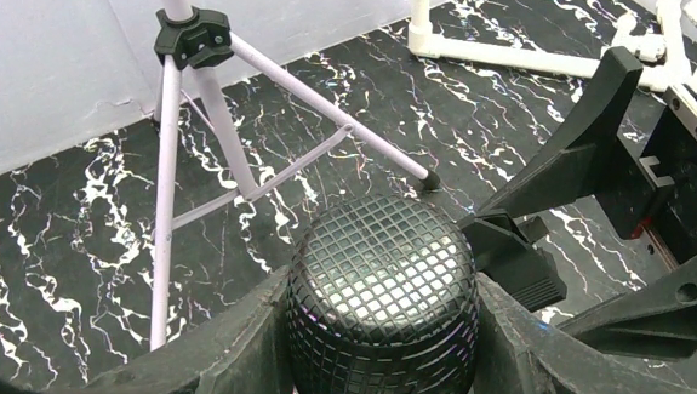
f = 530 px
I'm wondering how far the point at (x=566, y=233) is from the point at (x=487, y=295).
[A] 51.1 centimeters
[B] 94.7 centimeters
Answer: A
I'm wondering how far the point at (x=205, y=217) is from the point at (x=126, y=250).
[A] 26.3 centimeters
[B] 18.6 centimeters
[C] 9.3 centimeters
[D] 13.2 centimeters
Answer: C
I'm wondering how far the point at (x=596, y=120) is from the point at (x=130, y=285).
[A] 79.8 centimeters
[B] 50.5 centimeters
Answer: B
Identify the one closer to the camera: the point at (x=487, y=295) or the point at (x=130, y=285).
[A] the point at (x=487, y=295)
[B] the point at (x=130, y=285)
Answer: A
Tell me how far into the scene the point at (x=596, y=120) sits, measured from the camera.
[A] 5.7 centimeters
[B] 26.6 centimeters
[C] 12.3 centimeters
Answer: B
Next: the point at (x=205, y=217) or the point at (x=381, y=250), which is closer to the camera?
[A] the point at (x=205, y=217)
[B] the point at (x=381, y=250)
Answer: B
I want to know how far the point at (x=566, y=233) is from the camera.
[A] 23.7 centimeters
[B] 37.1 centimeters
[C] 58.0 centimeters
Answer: C
